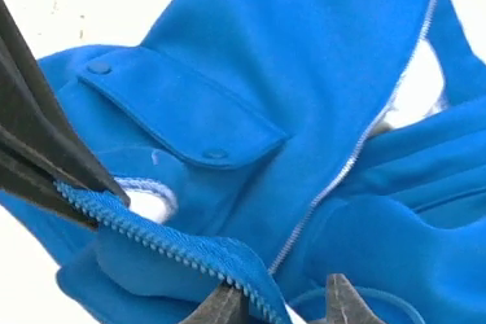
(1) Does aligning the hand with the zipper teeth at [329, 187] involve moving right? Write 1 for yes and 0 for no.
Solution: 1
(2) Would a 80 millimetres advance of the TCP along its approach vector fall short of the zipper teeth at [329, 187]? Write 1 for yes and 0 for no.
Solution: 1
